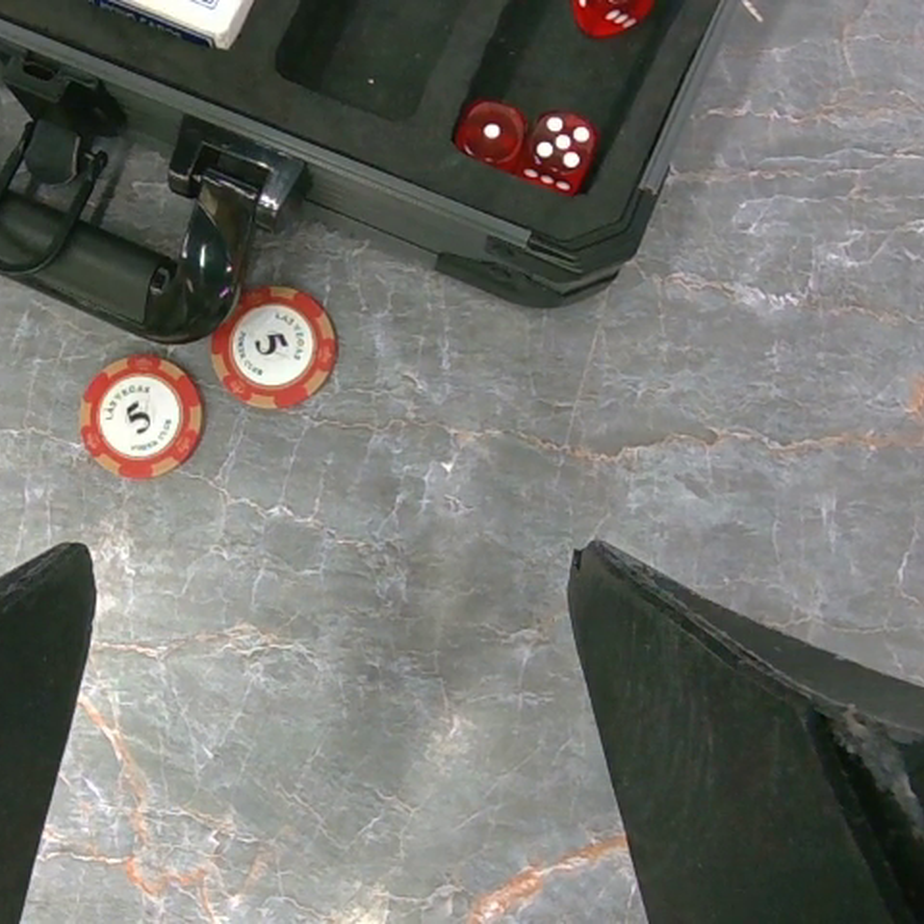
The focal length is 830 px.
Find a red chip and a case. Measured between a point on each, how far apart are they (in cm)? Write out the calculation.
Red chip: at (141, 399), depth: about 26.7 cm
Case: at (305, 116), depth: about 22.0 cm
Difference in the image plane: about 9.0 cm
Depth difference = 26.7 - 22.0 = 4.7 cm
Straight-line distance = sqrt(difference in the image plane^2 + depth difference^2) = sqrt(9.0^2 + 4.7^2) = 10.2 cm
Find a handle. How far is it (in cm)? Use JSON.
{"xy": [164, 297], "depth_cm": 24.9}
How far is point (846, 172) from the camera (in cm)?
26.5
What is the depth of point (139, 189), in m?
0.277
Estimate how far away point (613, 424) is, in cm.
26.0
